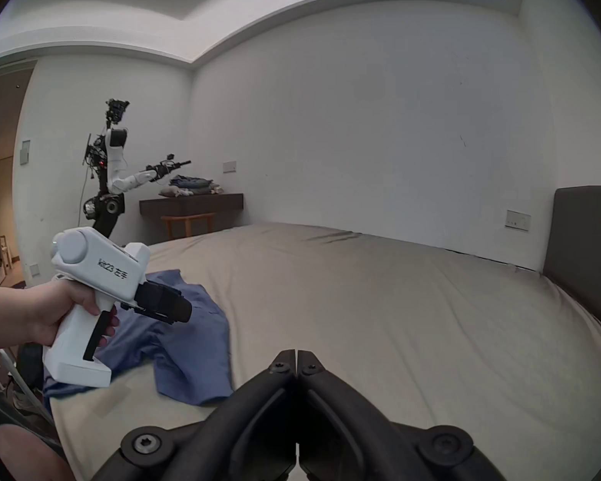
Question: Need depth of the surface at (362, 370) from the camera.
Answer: About 0.276 metres from the camera.

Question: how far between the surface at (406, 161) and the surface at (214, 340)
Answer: Straight line: 1.275 metres.

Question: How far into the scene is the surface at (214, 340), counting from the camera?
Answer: Estimated at 0.299 metres.

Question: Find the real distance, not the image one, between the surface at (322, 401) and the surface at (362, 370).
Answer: Around 0.263 metres, point to point.

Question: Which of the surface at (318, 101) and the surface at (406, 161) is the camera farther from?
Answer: Probably the surface at (318, 101).

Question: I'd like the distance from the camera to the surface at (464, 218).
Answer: Roughly 1.006 metres from the viewpoint.

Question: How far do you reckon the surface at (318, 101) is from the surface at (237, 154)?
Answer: They're about 0.819 metres apart.

